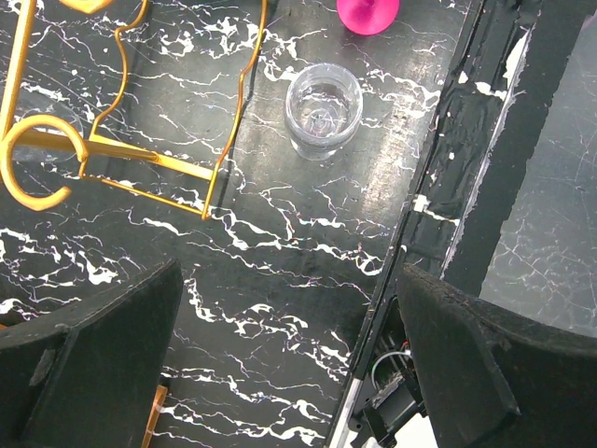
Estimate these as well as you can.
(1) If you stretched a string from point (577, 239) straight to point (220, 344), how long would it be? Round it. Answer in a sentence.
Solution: Measured in 3D, the distance from point (577, 239) to point (220, 344) is 19 inches.
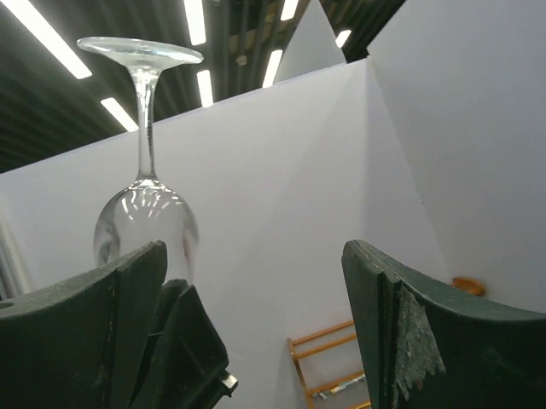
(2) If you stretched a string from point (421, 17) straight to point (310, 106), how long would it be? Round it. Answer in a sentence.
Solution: Measured in 3D, the distance from point (421, 17) to point (310, 106) is 13 inches.
